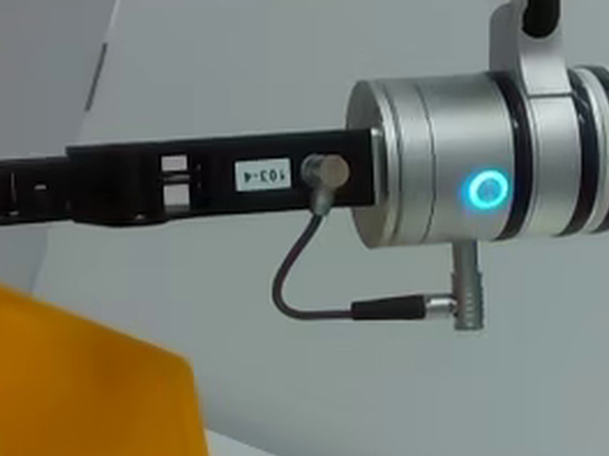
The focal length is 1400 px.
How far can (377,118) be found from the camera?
1.564 ft

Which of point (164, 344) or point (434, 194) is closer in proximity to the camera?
point (434, 194)

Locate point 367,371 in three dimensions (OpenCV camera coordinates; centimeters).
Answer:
(3.8, 8.7, 84.5)

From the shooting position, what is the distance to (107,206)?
1.497 ft

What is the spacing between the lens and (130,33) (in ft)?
2.832

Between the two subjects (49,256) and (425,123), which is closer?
(425,123)

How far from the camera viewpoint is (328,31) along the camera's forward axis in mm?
832

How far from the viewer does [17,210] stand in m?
0.456

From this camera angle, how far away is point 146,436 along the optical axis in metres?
0.502

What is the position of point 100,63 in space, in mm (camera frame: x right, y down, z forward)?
(-126, -102, 869)

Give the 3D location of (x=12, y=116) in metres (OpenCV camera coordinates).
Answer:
(-0.164, -0.063, 0.784)

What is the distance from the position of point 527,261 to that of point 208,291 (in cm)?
19.6

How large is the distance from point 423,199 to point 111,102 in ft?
1.411

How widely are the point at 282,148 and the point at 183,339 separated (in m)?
0.421

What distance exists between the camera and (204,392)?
0.874m

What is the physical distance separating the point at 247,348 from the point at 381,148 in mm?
410

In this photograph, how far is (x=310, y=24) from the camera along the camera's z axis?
835 mm

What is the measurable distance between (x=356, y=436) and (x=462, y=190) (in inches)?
15.59

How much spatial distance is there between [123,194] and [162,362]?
0.074 metres

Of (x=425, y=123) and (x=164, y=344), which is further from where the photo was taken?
(x=164, y=344)

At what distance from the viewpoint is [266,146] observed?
46.8 centimetres
